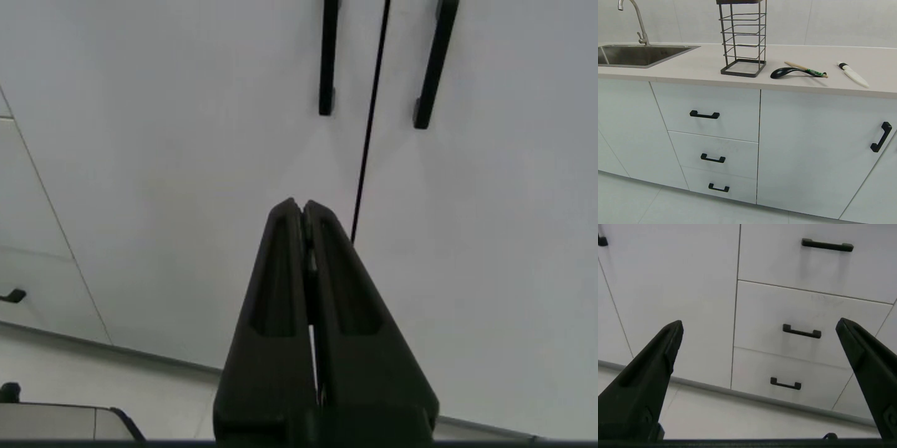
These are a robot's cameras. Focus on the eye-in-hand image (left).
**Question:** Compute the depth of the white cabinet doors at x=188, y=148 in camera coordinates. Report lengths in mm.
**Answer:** 432 millimeters.

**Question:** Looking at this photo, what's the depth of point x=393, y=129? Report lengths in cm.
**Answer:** 37.3 centimeters.

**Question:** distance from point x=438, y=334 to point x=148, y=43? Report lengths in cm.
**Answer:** 47.6 centimeters.

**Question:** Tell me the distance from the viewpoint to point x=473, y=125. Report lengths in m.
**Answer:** 0.357 meters.

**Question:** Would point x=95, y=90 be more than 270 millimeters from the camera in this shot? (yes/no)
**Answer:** Yes.

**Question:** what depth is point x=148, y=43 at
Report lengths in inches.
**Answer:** 14.4 inches.

